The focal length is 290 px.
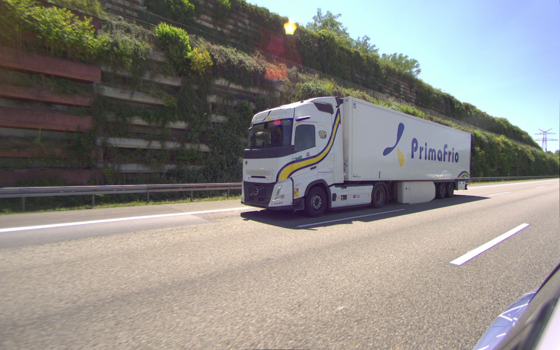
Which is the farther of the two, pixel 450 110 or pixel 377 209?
pixel 450 110

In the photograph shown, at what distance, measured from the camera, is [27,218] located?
813 cm

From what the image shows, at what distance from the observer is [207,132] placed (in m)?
17.5

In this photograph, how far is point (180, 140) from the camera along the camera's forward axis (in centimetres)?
1647

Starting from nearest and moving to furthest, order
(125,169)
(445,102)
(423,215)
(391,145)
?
(423,215) → (391,145) → (125,169) → (445,102)

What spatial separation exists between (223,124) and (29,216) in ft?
37.3

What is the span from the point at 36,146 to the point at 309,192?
1187cm

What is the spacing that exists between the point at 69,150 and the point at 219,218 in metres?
9.12

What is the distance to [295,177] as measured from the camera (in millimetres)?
8821

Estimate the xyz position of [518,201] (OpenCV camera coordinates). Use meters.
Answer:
(12.23, 1.43, 14.63)

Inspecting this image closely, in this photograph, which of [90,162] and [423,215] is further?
[90,162]

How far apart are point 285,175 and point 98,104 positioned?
10823 mm

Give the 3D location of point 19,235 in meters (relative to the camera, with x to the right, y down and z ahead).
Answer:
(-5.55, 1.33, 6.27)

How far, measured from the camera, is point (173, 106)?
16549mm

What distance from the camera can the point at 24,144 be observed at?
12.1 metres

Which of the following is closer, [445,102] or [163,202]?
[163,202]

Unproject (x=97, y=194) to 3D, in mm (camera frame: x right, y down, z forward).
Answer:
(-7878, 984, 12765)

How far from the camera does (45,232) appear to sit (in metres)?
6.50

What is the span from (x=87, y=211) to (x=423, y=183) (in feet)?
47.1

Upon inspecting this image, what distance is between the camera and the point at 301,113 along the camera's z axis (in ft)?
29.6

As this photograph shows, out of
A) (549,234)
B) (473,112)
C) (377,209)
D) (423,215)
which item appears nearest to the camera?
(549,234)

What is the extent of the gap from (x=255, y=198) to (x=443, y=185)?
11637 mm

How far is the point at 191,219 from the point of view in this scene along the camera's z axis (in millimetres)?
8322
